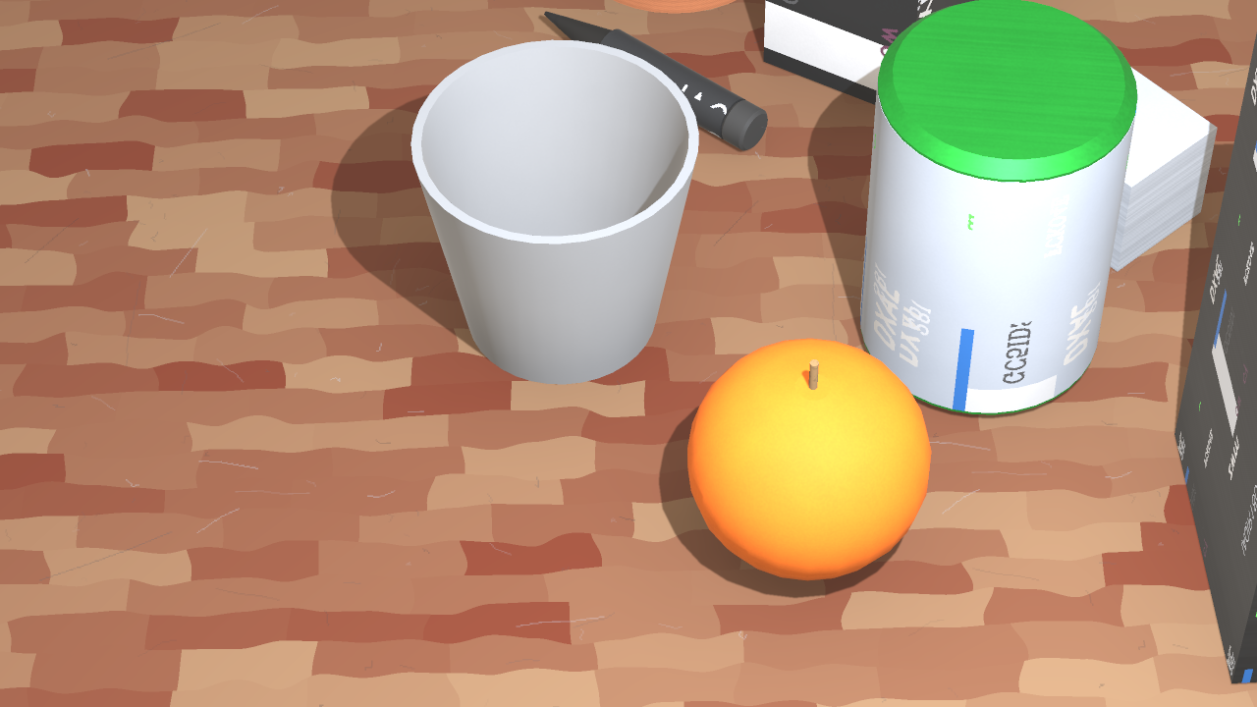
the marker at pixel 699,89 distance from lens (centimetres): 97.6
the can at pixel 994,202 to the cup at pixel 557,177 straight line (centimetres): 16.2
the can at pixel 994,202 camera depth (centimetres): 82.8
